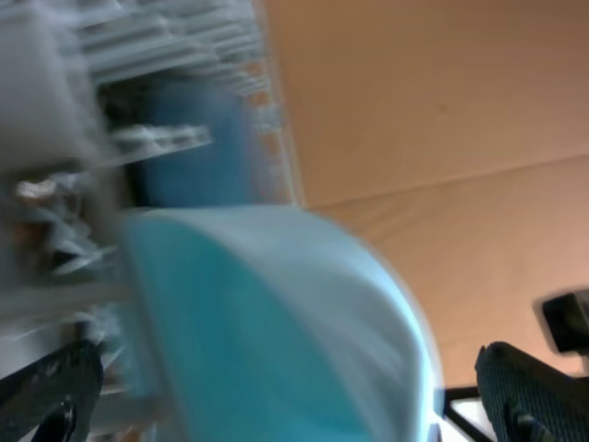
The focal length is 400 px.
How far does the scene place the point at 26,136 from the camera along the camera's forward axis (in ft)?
0.328

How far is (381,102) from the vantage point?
66.6cm

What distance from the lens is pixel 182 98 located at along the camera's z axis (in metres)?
0.254

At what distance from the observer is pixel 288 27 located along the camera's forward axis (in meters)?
0.668

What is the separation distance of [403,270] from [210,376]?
639 millimetres

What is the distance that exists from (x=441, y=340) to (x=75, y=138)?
2.475ft

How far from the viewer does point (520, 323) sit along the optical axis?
2.344 ft

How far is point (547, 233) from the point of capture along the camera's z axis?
67.9 cm

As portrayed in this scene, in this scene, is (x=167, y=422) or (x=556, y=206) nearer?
(x=167, y=422)

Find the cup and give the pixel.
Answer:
(266, 321)

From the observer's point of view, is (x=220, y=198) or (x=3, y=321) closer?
(x=3, y=321)

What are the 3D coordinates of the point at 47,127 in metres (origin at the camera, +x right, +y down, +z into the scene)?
(-0.062, -0.024, 0.099)

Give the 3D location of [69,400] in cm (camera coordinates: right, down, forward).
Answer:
(-4.7, 3.7, 8.2)

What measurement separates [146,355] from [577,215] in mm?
761

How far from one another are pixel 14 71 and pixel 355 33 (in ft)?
2.116

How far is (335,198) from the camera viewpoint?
0.700m

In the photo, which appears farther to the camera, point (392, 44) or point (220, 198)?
point (392, 44)

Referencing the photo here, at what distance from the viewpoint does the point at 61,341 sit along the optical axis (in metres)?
0.187
